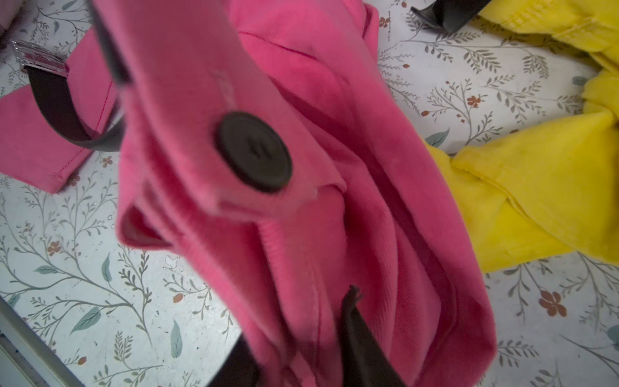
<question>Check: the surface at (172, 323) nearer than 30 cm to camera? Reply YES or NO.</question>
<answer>YES</answer>
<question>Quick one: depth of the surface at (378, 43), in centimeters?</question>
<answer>26.6 cm</answer>
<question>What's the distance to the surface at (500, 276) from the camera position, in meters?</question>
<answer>0.184 m</answer>
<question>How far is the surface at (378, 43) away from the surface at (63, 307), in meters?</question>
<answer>0.445 m</answer>
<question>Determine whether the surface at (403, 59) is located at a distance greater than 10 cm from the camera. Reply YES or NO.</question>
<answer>YES</answer>
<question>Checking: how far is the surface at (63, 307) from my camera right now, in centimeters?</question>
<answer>22.5 cm</answer>
